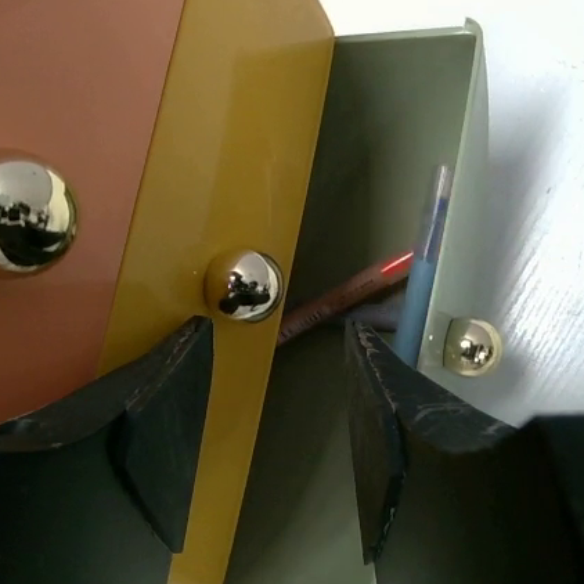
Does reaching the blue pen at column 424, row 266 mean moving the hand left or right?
right
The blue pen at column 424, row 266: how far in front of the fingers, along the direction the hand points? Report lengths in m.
0.032
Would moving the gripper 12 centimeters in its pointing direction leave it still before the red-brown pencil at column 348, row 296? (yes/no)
no
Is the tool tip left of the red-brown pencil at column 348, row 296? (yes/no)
yes
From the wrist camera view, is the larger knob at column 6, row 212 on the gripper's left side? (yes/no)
yes
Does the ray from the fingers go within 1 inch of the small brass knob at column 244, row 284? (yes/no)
yes
